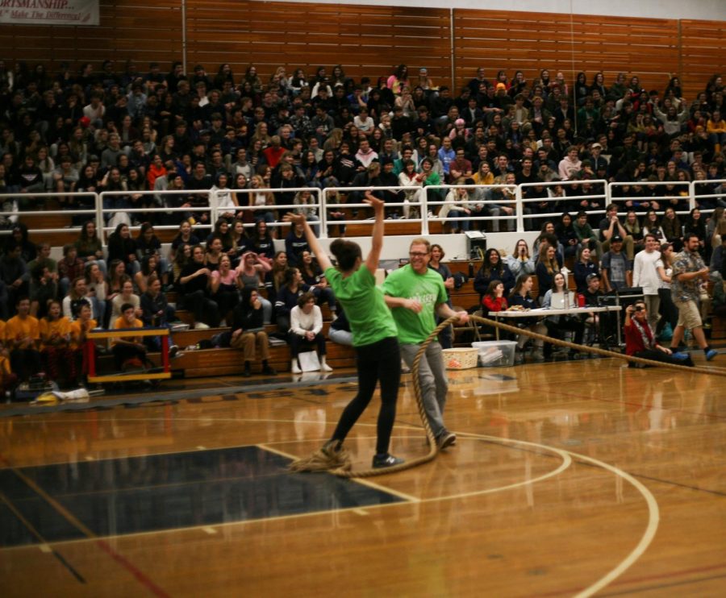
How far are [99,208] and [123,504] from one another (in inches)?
399

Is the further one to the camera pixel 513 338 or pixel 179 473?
pixel 513 338

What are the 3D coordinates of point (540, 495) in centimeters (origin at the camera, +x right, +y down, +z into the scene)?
(121, 135, 698)

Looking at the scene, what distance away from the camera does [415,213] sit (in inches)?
764

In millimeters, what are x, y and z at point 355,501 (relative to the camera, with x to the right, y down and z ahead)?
(-52, 1379, 6922)

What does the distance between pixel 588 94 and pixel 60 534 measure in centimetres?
2053

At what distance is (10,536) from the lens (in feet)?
20.6

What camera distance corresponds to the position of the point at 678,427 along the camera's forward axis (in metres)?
9.54

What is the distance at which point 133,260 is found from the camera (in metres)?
15.7

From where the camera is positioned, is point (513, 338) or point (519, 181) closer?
point (513, 338)

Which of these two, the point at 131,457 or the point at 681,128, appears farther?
the point at 681,128

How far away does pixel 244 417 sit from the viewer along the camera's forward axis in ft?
36.1

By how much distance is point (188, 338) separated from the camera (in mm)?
15391

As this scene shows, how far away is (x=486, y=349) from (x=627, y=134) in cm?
966

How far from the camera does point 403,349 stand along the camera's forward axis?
28.3 feet

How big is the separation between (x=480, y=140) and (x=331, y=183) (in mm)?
3796

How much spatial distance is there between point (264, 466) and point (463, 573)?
3265 mm

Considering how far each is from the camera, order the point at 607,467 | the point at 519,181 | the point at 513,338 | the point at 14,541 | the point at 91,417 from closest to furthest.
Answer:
the point at 14,541 < the point at 607,467 < the point at 91,417 < the point at 513,338 < the point at 519,181

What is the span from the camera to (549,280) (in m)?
17.2

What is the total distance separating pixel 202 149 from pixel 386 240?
3.68 metres

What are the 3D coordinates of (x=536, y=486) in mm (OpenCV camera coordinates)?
(1238, 1335, 7250)

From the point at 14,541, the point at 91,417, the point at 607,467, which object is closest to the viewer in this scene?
the point at 14,541

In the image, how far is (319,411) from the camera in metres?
11.2
